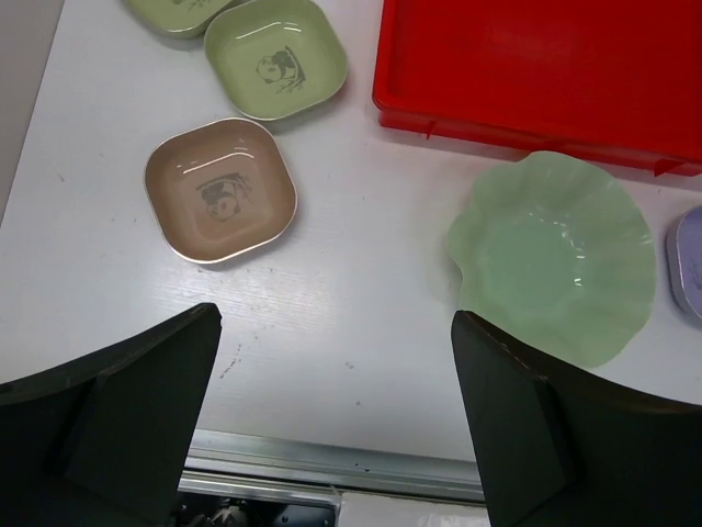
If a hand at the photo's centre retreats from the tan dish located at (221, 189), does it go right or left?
right
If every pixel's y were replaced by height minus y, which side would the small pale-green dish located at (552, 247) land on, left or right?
right
